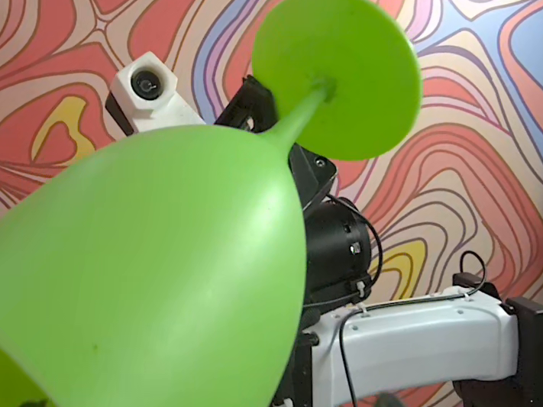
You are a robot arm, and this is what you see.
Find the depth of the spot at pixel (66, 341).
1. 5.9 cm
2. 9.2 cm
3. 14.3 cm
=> 2
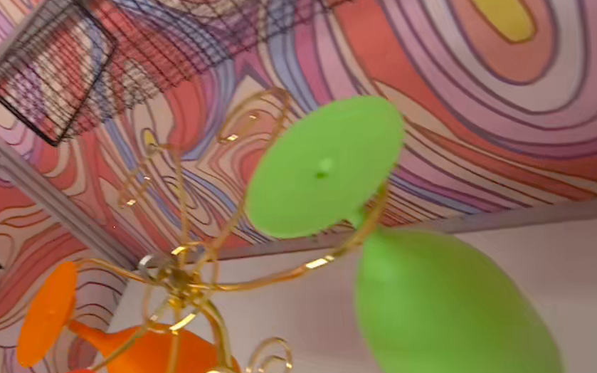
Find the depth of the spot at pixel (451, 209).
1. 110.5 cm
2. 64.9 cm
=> 2
